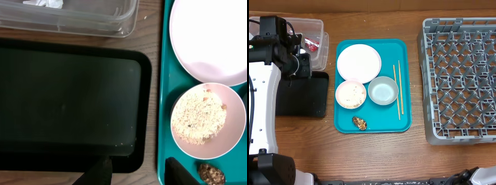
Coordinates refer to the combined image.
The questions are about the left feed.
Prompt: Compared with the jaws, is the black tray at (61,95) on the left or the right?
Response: left

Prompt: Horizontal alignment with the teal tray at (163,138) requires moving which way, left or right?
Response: right

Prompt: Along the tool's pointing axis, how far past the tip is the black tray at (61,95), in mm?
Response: 192 mm

